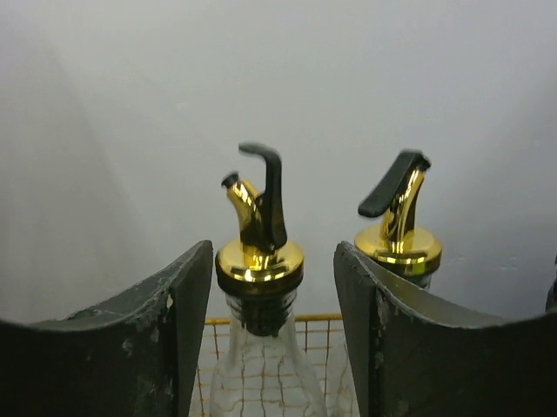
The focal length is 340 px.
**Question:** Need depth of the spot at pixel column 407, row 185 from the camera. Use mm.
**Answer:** 129

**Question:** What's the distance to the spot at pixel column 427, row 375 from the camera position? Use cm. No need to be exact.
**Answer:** 6

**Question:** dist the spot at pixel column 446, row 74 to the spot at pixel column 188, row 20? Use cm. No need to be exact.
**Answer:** 22

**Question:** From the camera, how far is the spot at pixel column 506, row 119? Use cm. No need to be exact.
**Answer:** 30

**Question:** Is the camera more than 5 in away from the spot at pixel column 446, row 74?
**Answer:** Yep.

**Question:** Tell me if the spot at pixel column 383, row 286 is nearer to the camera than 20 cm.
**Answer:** Yep.

